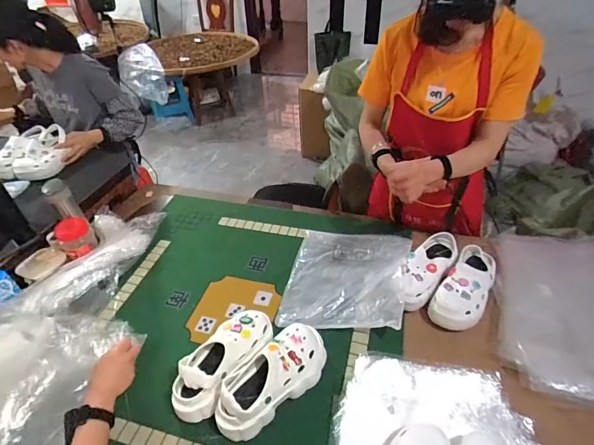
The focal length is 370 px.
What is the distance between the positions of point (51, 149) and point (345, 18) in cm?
161.6

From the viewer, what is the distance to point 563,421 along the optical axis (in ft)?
2.324

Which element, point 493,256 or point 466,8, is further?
point 493,256

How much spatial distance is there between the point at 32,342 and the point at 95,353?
17.0cm

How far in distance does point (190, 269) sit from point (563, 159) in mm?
1885

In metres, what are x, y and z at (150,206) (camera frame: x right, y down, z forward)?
(-0.510, -0.056, 1.290)

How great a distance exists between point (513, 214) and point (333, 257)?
4.076ft

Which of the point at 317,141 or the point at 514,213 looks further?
the point at 317,141

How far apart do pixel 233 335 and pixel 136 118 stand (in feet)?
3.356

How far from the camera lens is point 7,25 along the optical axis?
1.165 m

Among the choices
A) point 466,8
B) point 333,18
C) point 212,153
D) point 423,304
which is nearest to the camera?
point 466,8

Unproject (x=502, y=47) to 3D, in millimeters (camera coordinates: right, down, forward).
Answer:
(419, -356, 752)

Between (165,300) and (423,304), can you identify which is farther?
(165,300)

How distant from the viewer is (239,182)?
225.9 centimetres

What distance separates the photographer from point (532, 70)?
76.1 cm

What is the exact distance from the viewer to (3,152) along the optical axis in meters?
1.208

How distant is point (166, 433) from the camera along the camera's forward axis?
2.402 feet

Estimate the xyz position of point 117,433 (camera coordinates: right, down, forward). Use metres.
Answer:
(-0.354, 0.415, 0.729)

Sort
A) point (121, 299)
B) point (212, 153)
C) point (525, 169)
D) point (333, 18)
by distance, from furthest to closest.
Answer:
point (212, 153) > point (333, 18) > point (525, 169) > point (121, 299)

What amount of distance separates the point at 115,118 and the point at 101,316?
81.1 centimetres

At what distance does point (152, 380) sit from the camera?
811 millimetres

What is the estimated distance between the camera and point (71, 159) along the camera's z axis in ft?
4.171

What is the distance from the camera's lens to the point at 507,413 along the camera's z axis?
0.677 m
